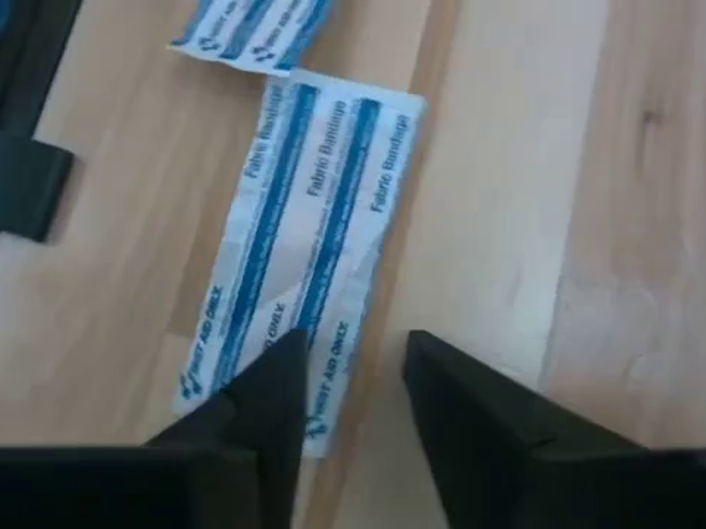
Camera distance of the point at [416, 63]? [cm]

9.2 cm

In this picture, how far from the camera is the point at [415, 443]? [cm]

8.4 cm

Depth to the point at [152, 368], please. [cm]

8.0 cm

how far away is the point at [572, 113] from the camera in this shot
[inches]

3.6 in

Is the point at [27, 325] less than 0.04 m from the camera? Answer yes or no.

no

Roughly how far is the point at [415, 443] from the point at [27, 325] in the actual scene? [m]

0.072 m

